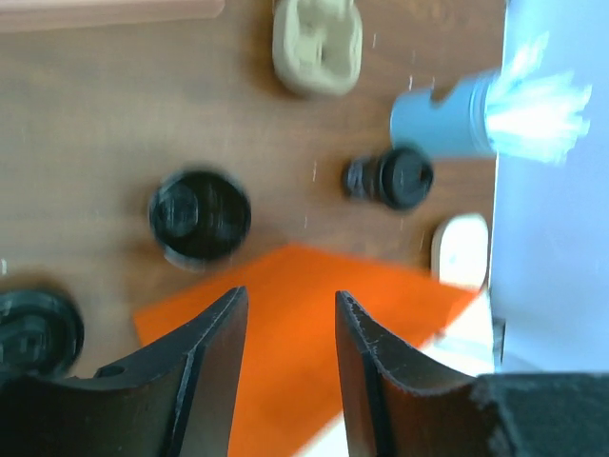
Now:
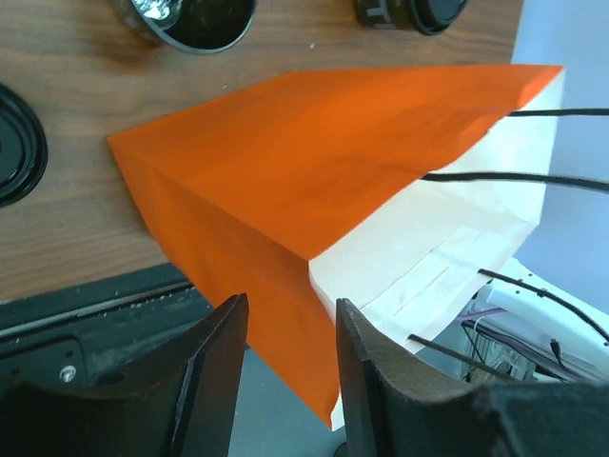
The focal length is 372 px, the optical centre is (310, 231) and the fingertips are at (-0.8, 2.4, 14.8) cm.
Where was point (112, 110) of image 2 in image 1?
[139, 292]
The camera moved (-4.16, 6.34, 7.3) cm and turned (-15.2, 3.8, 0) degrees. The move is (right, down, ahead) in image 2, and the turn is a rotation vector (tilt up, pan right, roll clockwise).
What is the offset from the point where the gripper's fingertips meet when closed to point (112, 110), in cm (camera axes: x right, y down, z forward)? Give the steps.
Same point in image 1: (139, 292)
Lens distortion: small
With the camera's turn undone = (139, 292) rotated by (15.2, -3.8, 0) degrees = (110, 193)
Shift in y = 193 - 110 = 83 px
Pixels from centre = 193 - 231 = -38 px
Depth = (focal length × move down - pixels from centre × move ahead) / shift = (372 × 6.34 - (-38) × 7.3) / 83 = (2358.48 - (-277.4)) / 83 = 2635.88 / 83 = 31.8 cm
Right of the camera ≈ -17.1 cm
Down from the camera ≈ -10.4 cm
From the fingertips = (right, down, depth) - fingertips = (-17.1, -10.4, 31.8) - (-0.8, 2.4, 14.8) = (-16.3, -12.8, 17.0) cm
Between the fingers? no
